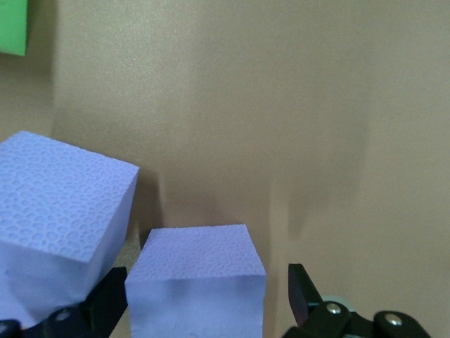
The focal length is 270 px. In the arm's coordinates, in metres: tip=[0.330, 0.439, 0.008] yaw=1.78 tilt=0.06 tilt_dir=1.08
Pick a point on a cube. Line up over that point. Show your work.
Cube: pixel (195, 282)
Spot straight below the gripper: (208, 269)
Gap right in the image ≈ -0.005 m
Gap up in the image ≈ 0.020 m (as if seen from straight overhead; perspective puts the point's pixel below the landing spot)
Image right, in the arm's axes = (cos(yaw), sin(yaw)) = (cos(1.78), sin(1.78)) = (-0.208, 0.978)
Image up, in the arm's axes = (-sin(yaw), cos(yaw)) = (-0.978, -0.208)
Move = gap right · image right + gap up · image up = -0.005 · (-0.208, 0.978) + 0.020 · (-0.978, -0.208) = (-0.019, -0.009) m
Target = tip + move = (0.330, 0.439) + (-0.019, -0.009) = (0.311, 0.430) m
Distance to move = √((-0.019)² + (-0.009)²) = 0.021 m
Already lined up (within 0.02 m)? 0.021 ≥ 0.02, so no
